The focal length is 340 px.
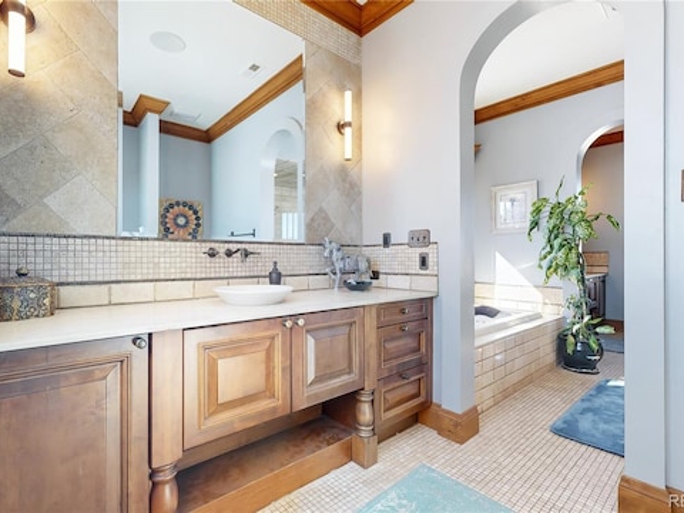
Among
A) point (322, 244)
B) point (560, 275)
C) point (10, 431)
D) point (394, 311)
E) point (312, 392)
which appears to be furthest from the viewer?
point (560, 275)

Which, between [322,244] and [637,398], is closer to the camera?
[637,398]

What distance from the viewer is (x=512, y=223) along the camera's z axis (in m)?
4.04

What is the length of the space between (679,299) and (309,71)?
2190 millimetres

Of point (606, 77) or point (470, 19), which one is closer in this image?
point (470, 19)

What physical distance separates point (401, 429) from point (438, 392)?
0.31 metres

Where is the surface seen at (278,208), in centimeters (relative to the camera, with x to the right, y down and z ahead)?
(-41, -30, 211)

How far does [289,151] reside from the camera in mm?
2177

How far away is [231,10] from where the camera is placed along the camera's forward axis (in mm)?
1873

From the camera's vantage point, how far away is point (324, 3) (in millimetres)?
2281

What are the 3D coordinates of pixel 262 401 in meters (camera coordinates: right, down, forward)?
(-0.31, 0.56, 1.28)

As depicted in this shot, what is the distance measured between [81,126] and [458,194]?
6.27ft

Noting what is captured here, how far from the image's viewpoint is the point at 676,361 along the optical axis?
1.45 metres

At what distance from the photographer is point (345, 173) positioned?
8.00 feet

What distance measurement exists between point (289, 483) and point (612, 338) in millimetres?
4581

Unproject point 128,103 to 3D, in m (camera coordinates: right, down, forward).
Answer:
(-1.03, -0.73, 1.52)

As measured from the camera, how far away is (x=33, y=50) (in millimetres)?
1265

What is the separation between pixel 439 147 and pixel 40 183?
2.02m

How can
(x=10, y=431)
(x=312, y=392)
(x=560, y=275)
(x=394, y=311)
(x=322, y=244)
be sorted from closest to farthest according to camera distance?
1. (x=10, y=431)
2. (x=312, y=392)
3. (x=394, y=311)
4. (x=322, y=244)
5. (x=560, y=275)

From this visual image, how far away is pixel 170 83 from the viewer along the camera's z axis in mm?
1675

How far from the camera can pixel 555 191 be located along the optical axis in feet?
12.5

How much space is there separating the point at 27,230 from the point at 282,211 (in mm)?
1270

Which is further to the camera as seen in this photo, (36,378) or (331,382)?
(331,382)
